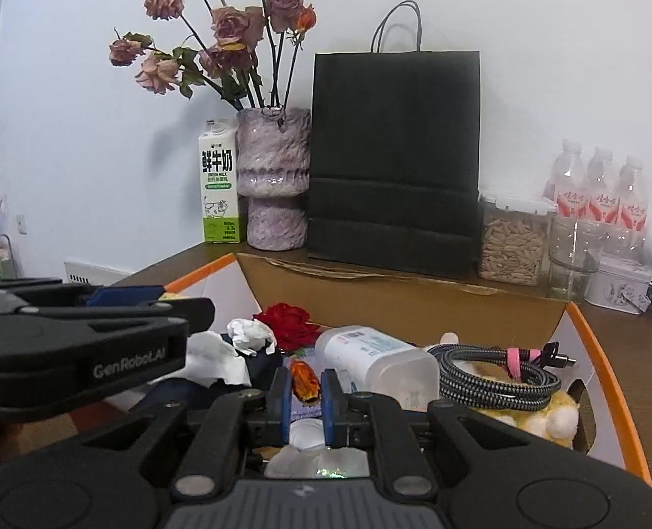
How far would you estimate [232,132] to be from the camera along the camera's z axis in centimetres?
62.3

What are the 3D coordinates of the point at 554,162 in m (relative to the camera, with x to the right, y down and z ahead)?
(0.383, -0.176, 0.519)

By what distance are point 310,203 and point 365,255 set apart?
11.9 cm

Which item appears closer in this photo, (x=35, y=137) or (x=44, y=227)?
(x=35, y=137)

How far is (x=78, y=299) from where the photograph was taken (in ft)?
0.582

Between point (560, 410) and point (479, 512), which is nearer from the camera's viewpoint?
point (479, 512)

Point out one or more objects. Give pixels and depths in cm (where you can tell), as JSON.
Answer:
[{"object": "clear bottle", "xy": [375, 361]}, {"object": "red flower", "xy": [288, 324], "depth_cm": 32.3}, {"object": "coiled cable", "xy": [499, 373]}]

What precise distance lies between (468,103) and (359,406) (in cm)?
47.4

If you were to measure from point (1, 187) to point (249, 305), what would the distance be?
168.3 cm

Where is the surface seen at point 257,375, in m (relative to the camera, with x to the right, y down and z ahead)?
(-0.047, 0.076, 0.244)

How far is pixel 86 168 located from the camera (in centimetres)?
92.2

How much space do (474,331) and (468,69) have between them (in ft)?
1.161

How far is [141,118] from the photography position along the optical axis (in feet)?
2.613

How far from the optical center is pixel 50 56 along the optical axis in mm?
846

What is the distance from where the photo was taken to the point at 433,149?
1.602 ft

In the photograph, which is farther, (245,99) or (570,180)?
(245,99)

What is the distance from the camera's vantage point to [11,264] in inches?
50.69

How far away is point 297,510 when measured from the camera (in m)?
0.047
